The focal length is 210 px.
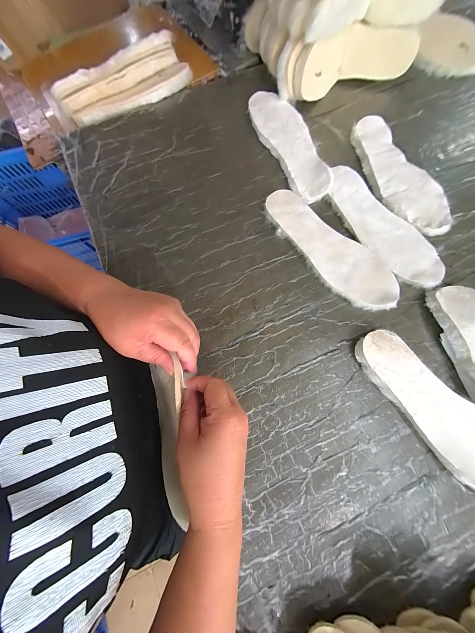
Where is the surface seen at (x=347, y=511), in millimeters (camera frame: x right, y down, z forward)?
(145, 259, 281)

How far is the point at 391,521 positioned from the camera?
278 millimetres

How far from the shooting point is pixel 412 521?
0.914 ft

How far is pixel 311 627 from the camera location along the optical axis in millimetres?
236

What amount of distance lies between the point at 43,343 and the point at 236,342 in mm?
232

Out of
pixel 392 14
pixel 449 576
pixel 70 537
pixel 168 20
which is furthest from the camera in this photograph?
pixel 168 20

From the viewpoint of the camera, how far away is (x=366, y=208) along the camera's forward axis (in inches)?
15.21

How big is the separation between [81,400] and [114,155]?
19.30 inches

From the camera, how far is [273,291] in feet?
1.195

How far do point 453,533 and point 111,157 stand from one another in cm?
82.8

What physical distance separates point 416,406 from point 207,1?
92.1 centimetres

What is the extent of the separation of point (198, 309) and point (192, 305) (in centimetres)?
1.3

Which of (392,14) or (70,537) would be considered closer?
(70,537)

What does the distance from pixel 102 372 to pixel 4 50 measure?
1242 millimetres

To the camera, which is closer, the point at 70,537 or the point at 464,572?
the point at 70,537

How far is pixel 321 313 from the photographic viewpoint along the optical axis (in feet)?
1.155

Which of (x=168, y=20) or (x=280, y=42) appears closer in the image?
(x=280, y=42)

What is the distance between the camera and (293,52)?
0.388 meters

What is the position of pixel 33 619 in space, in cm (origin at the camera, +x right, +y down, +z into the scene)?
(-11.7, 17.4, 12.2)

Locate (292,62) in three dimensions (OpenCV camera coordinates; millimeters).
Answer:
(103, -475, 396)

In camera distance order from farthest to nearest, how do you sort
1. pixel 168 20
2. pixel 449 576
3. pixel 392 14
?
1. pixel 168 20
2. pixel 392 14
3. pixel 449 576

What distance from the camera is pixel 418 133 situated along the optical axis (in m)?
0.426

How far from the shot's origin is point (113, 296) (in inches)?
8.89
